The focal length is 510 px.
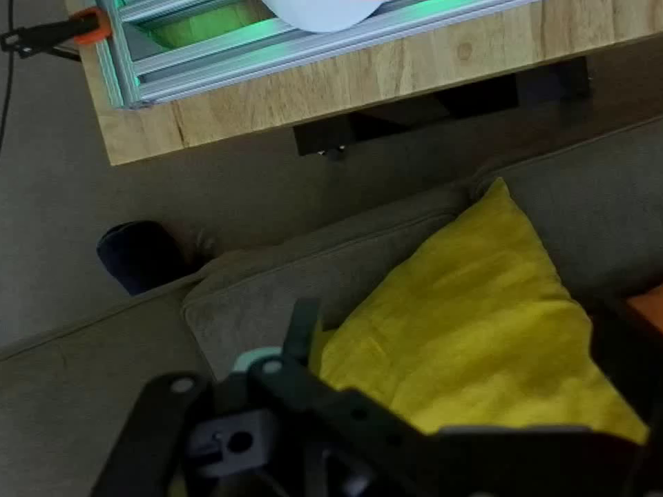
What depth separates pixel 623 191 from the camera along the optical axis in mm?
650

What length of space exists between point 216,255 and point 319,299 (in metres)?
0.612

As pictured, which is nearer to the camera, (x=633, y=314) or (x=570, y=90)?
(x=633, y=314)

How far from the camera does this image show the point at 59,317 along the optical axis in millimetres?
1615

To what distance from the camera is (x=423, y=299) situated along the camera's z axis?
0.674 metres

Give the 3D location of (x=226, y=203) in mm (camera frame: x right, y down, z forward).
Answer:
(-274, -119, 1356)

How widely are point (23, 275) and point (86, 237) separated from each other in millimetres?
279

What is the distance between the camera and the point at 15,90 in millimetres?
1509

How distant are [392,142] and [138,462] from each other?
1.144 meters

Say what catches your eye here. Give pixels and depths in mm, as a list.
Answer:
- bench (403, 69): 505 mm
- clamp (50, 35): 508 mm

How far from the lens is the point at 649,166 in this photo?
0.635 metres

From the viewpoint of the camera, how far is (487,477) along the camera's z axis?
75 millimetres

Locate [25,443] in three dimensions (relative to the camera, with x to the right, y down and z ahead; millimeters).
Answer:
(-445, 286, 773)

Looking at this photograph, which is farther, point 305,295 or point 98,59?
point 305,295

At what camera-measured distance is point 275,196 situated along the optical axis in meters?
1.304

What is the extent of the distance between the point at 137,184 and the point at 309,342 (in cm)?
142.3

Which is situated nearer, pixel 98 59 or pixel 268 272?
pixel 98 59

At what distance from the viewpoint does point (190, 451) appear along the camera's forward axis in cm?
9.4
